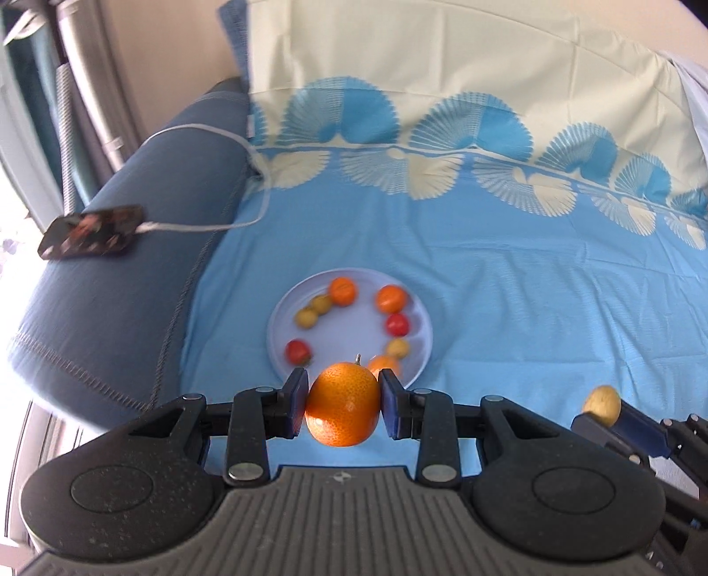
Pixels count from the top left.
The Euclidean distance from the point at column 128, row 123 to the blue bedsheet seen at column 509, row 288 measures 42.9 inches.
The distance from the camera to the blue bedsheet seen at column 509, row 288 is 17.8 inches.
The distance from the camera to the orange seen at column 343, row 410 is 4.9 inches.
